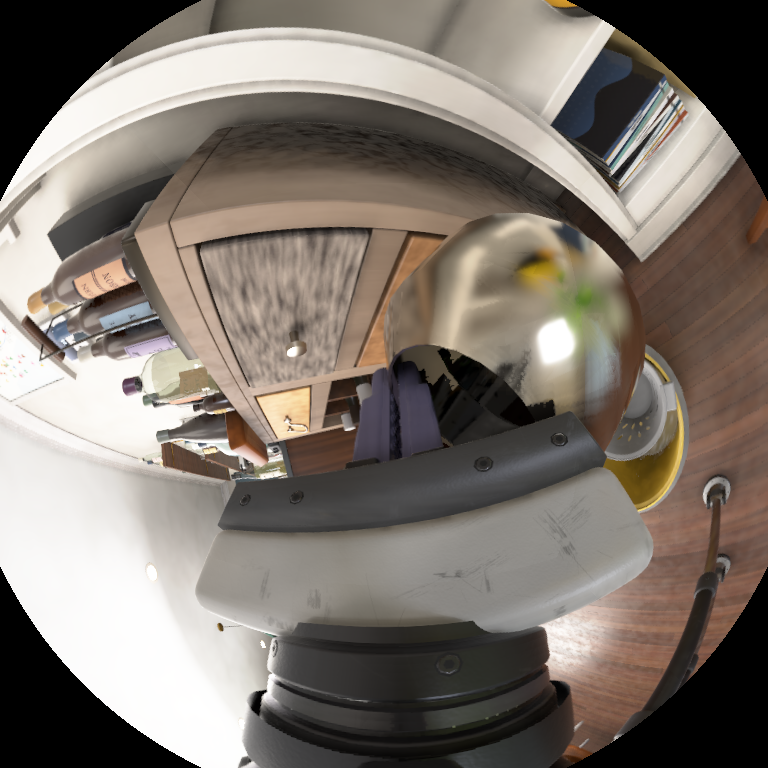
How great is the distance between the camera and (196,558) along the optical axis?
1997mm

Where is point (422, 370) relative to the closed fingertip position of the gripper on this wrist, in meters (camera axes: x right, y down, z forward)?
(0.018, -0.006, 0.025)

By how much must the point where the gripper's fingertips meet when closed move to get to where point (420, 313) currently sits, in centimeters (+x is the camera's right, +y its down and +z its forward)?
(0.5, -2.2, -6.3)

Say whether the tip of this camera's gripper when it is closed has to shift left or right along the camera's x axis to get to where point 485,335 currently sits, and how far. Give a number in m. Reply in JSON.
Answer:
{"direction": "right", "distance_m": 0.022}

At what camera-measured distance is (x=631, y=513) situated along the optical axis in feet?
0.093

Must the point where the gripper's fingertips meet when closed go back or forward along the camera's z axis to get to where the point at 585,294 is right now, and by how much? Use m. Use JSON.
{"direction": "back", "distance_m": 0.093}

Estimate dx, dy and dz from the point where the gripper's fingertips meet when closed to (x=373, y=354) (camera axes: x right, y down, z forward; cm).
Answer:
(-2.4, -4.2, 23.4)

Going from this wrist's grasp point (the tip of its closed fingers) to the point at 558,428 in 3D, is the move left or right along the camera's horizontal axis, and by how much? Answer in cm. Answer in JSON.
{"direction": "right", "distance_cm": 3.7}

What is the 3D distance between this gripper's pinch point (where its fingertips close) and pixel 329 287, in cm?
12.4

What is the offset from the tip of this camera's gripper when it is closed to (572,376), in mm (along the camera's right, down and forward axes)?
(47, 1, -91)

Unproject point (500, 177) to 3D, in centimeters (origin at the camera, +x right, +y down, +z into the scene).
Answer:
(23.9, -42.4, 36.6)

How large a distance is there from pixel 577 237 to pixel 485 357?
0.071 meters

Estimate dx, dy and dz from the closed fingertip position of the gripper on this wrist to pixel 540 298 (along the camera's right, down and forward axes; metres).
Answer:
(0.037, -0.022, -0.090)

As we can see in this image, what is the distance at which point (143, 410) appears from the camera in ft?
2.989

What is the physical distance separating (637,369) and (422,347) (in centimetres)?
13.6

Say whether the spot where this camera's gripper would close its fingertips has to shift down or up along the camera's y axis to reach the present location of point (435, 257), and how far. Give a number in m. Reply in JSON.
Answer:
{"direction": "up", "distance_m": 0.047}

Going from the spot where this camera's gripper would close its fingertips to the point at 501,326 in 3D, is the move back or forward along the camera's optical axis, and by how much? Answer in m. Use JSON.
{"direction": "back", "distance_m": 0.084}

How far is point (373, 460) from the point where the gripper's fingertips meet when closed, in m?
0.077

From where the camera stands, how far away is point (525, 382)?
0.067m

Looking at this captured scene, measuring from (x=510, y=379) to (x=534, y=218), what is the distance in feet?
0.250
